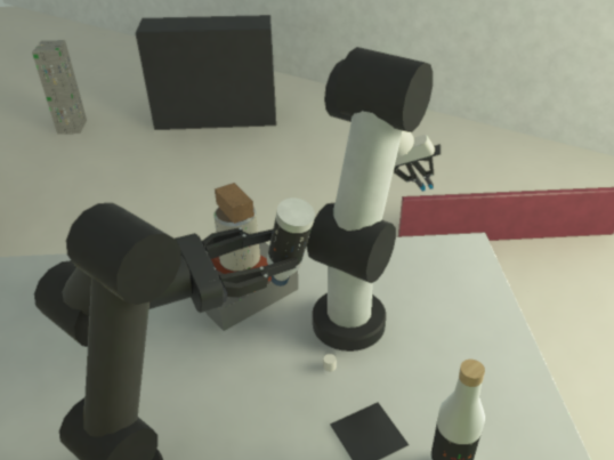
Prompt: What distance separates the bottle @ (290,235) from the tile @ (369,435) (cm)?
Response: That's roughly 33.1 centimeters.

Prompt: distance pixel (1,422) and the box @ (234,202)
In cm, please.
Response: 50.3 centimeters

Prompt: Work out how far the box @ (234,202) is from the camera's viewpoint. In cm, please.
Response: About 103.0 centimeters.

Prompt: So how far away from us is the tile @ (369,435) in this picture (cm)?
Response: Estimated at 91.7 centimeters.

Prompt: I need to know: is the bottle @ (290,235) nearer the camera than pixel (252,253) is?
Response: yes

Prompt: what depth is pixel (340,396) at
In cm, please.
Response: Estimated at 97.9 centimeters.

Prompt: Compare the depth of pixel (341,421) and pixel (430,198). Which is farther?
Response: Pixel (430,198) is the more distant one.

